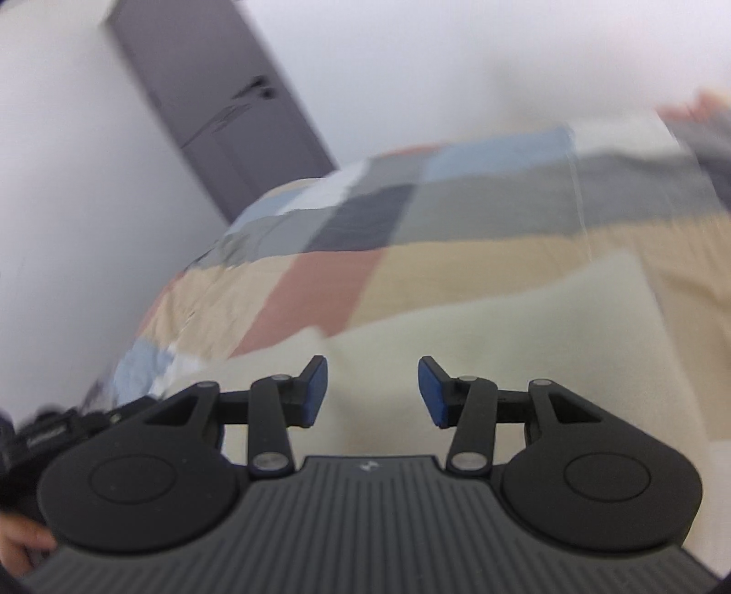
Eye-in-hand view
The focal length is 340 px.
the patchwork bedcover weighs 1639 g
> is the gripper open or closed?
open
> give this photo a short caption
black gripper over pale cloth on a bed
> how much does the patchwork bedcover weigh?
the patchwork bedcover weighs 1639 g.
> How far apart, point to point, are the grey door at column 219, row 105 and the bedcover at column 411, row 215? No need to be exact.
1.32m
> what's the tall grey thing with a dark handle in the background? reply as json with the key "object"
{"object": "door"}
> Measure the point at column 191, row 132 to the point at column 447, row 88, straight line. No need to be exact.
1.32m
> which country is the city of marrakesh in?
morocco
